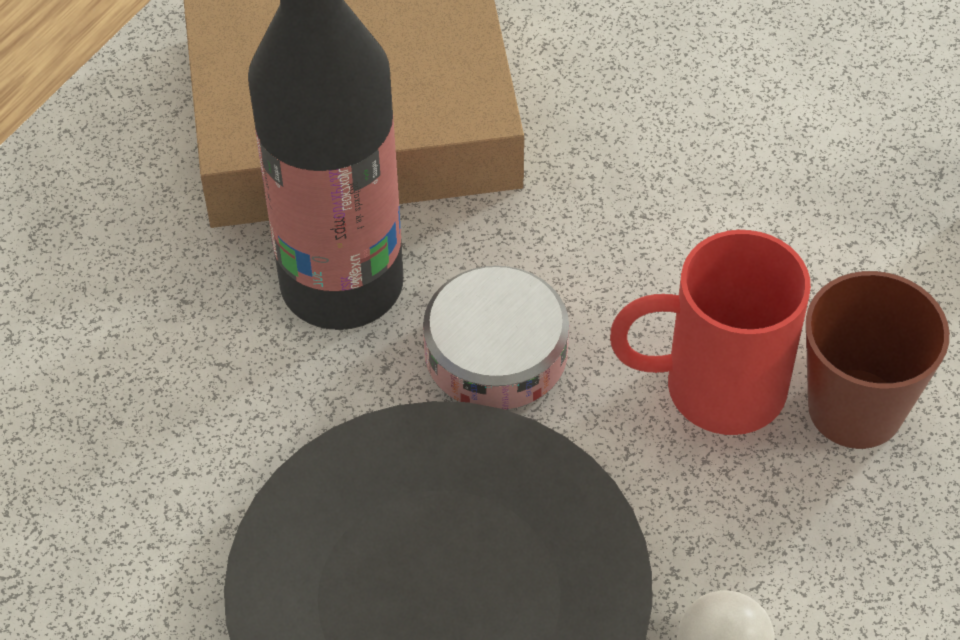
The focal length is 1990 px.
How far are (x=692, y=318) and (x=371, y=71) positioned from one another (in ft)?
0.717

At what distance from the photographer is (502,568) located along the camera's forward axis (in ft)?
3.593

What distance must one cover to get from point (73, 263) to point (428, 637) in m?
0.338

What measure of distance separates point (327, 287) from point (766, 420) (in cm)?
26.5

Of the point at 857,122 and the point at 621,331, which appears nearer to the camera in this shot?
the point at 621,331

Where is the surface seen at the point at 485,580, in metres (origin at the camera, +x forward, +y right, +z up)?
(1.091, 0.003, -0.143)

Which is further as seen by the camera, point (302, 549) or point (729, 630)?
point (302, 549)

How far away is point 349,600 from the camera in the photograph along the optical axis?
3.558ft

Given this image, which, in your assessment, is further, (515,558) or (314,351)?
(314,351)

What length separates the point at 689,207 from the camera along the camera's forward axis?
1.244m

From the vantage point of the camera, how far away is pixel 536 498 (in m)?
1.115

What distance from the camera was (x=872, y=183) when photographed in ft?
4.114

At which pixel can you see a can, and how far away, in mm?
(496, 337), 1146 mm

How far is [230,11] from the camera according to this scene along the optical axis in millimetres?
1272

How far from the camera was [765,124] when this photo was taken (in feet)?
4.208

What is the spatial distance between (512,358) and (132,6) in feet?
4.355

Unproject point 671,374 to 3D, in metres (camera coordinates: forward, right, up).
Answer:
(1.150, 0.111, -0.032)

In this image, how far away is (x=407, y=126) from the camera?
1215 millimetres

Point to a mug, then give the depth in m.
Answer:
(715, 355), 1.088 m
